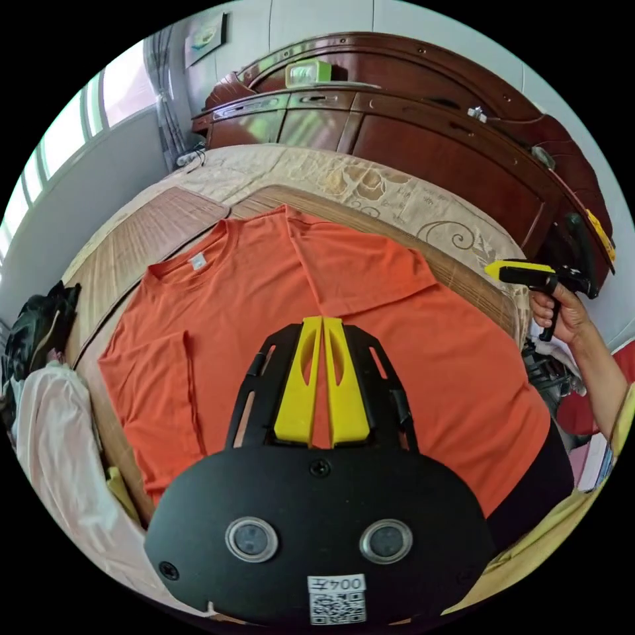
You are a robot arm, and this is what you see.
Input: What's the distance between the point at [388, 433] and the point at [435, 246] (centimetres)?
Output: 46.1
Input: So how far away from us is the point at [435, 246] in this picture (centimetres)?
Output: 37.4
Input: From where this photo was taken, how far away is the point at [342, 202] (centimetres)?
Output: 44.5
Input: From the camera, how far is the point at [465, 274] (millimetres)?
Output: 336
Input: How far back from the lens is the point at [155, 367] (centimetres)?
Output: 23.8
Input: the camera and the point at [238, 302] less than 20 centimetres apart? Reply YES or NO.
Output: NO
